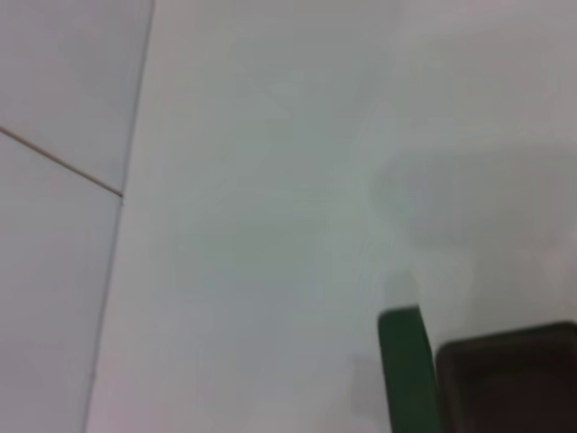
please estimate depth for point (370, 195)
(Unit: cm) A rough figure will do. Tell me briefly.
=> Somewhere near 33 cm.
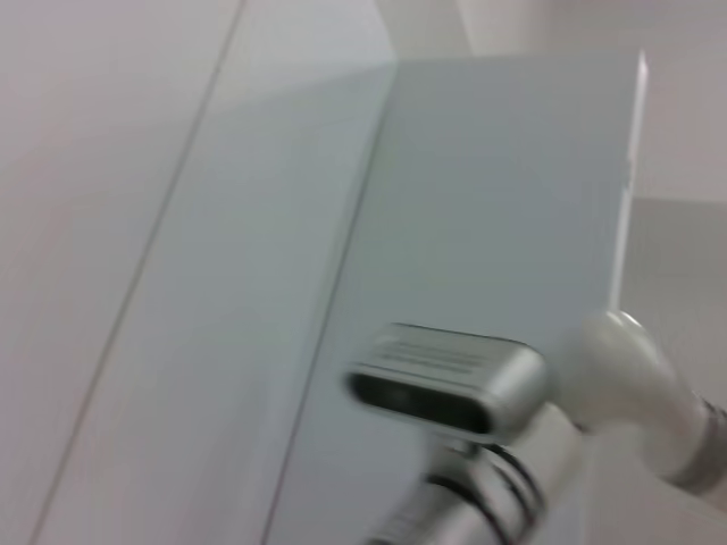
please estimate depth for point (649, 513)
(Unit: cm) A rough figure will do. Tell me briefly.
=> Somewhere near 161 cm.
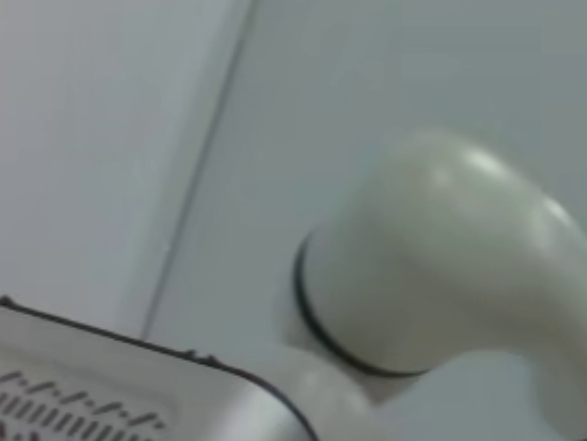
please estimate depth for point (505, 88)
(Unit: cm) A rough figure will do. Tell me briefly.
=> Somewhere near 99 cm.
